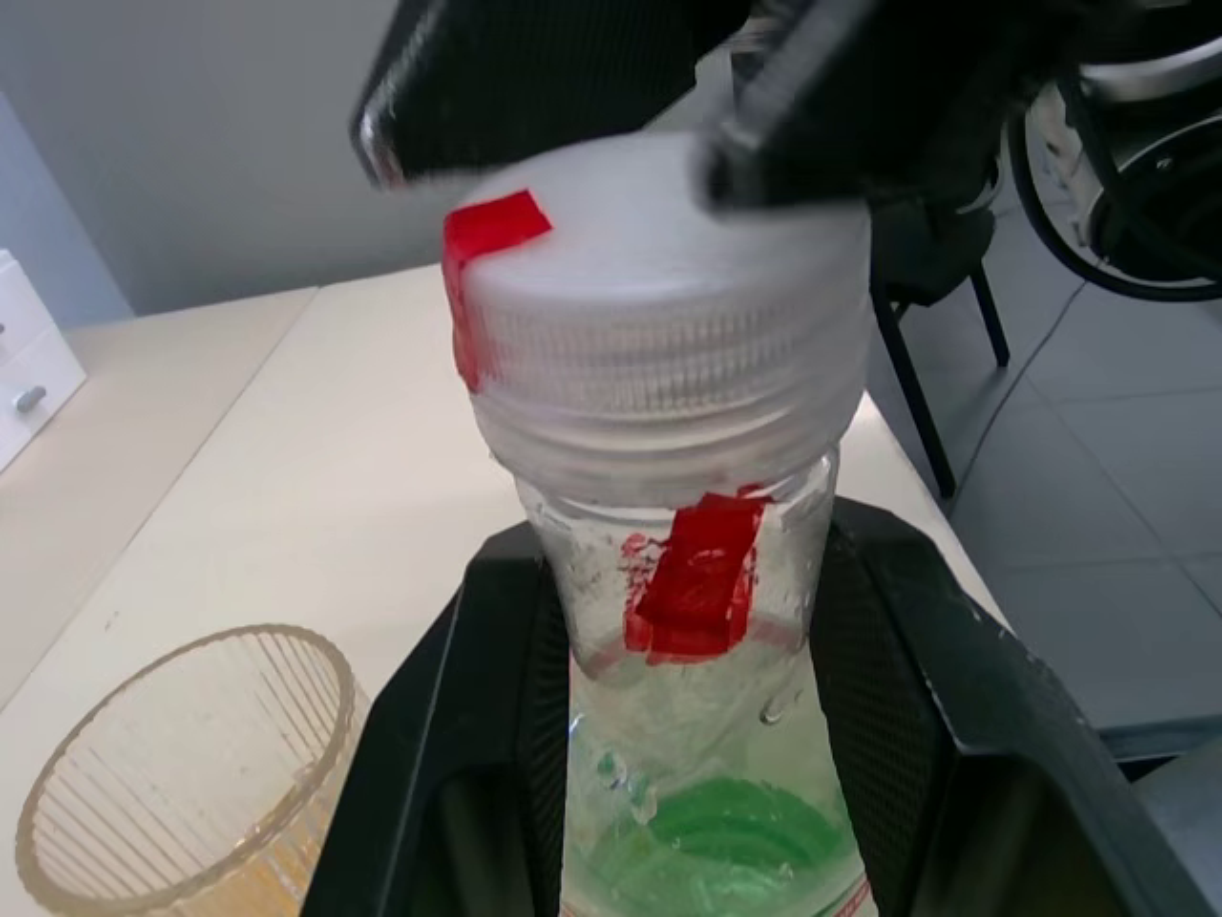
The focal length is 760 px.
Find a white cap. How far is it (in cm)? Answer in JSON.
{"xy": [676, 344], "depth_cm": 5.4}
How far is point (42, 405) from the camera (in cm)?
51.4
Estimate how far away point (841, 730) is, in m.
0.076
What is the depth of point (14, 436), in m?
0.482
